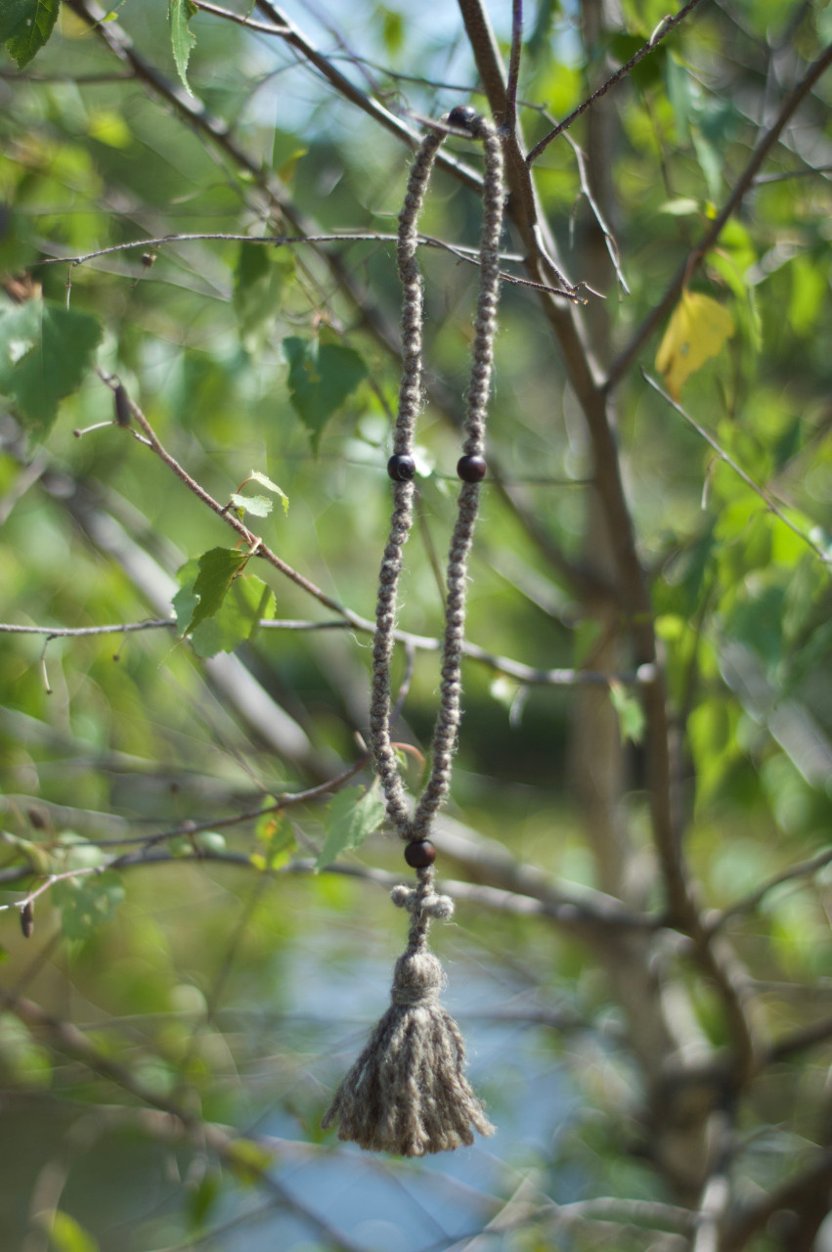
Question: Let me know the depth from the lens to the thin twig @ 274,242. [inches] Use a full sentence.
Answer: The camera is separated from the thin twig @ 274,242 by 19.6 inches.

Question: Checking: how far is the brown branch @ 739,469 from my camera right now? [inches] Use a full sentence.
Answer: Relative to the camera, the brown branch @ 739,469 sits at a depth of 21.2 inches.

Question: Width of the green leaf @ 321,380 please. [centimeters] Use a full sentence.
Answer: The green leaf @ 321,380 is roughly 3.3 centimeters across.

